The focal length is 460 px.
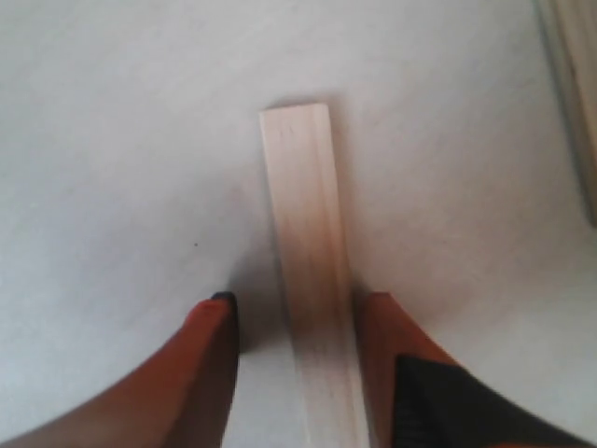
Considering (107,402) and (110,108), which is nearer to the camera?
(107,402)

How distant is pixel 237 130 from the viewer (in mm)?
120

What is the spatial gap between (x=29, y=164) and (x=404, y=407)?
103 millimetres

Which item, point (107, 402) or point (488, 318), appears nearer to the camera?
point (107, 402)

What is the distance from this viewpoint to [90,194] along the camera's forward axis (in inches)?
4.66

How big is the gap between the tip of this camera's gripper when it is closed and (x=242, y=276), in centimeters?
2.1

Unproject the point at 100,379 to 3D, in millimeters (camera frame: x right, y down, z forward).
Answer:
(-53, 47, 124)

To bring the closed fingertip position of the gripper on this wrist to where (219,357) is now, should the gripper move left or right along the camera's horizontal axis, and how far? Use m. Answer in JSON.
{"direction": "left", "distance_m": 0.018}

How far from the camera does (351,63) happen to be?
0.398 feet

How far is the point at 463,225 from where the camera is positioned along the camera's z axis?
0.425 ft

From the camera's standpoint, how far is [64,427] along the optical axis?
0.062m

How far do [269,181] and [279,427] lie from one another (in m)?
0.071

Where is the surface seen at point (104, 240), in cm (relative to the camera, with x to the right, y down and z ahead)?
(-5.0, 1.0, 12.0)

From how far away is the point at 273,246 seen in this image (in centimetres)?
12.3

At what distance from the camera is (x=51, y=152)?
116 millimetres

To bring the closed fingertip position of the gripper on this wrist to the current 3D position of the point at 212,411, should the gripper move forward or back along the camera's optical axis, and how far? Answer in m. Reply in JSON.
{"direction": "back", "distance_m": 0.028}

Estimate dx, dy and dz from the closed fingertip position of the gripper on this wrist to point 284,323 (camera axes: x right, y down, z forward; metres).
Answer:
(-0.005, 0.001, 0.005)

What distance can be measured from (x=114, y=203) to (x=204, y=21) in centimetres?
5.2

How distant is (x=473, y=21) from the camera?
123 mm

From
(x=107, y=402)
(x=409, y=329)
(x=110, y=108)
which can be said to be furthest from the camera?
(x=110, y=108)

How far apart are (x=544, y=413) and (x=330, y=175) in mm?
98

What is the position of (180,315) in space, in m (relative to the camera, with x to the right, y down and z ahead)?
(-0.032, 0.030, 0.125)

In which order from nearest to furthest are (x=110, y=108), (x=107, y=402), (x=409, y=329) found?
(x=107, y=402) < (x=409, y=329) < (x=110, y=108)

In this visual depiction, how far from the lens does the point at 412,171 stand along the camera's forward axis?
4.98 inches

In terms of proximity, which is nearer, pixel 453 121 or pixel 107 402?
pixel 107 402

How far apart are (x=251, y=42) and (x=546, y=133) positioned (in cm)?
8.4
